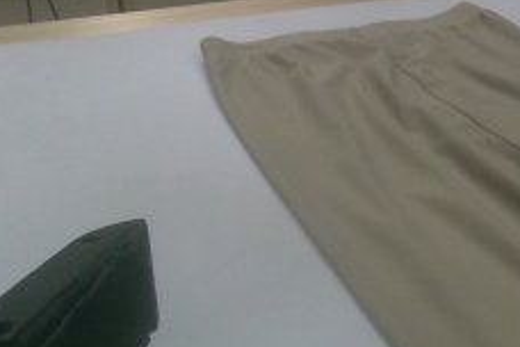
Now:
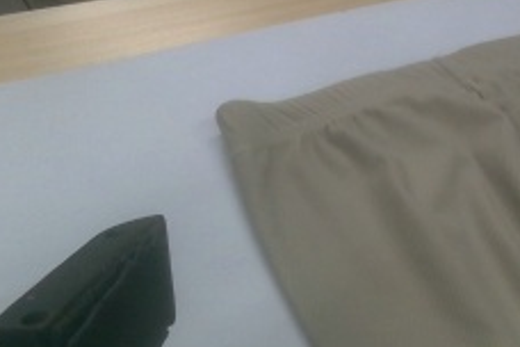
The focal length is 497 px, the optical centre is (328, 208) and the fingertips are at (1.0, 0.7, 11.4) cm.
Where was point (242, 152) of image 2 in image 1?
[212, 59]
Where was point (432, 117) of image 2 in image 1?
[336, 50]
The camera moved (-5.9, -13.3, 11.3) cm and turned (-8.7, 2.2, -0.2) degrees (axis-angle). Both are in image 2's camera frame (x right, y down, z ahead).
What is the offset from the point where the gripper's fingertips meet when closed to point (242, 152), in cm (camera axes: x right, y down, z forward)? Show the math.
In image 1: (212, 59)
Lens distortion: small
Corrected for the turn = (212, 59) rotated by (8.7, -2.2, 0.2) degrees = (185, -30)
Parallax in y = -30 - 152 = -182 px
Pixels from centre = -30 - 208 = -238 px
Depth = (focal length × move down - pixels from centre × move ahead) / parallax = (497 × (-13.3) - (-238) × 11.3) / (-182) = (-6610.1 - (-2689.4)) / (-182) = -3920.7 / (-182) = 21.5 cm
Right of the camera = (x - centre x) × depth / focal length = (242 - 328) × 21.5 / 497 = -3.7 cm
Down from the camera = (y - centre y) × depth / focal length = (152 - 208) × 21.5 / 497 = -2.4 cm
Offset = (right, down, depth) - fingertips = (-3.7, -2.4, 21.5) - (1.0, 0.7, 11.4) = (-4.7, -3.1, 10.1) cm
Between the fingers? no
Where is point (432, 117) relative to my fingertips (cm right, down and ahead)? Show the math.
In image 1: (336, 50)
Lens distortion: small
Corrected for the turn = (336, 50) rotated by (8.7, -2.2, 0.2) degrees = (318, -38)
Parallax in y = -38 - 117 = -155 px
Pixels from centre = -38 - 208 = -246 px
Depth = (focal length × move down - pixels from centre × move ahead) / parallax = (497 × (-13.3) - (-246) × 11.3) / (-155) = (-6610.1 - (-2779.8)) / (-155) = -3830.3 / (-155) = 24.7 cm
Right of the camera = (x - centre x) × depth / focal length = (432 - 328) × 24.7 / 497 = 5.2 cm
Down from the camera = (y - centre y) × depth / focal length = (117 - 208) × 24.7 / 497 = -4.5 cm
Offset = (right, down, depth) - fingertips = (5.2, -4.5, 24.7) - (1.0, 0.7, 11.4) = (4.2, -5.2, 13.3) cm
Between the fingers? no
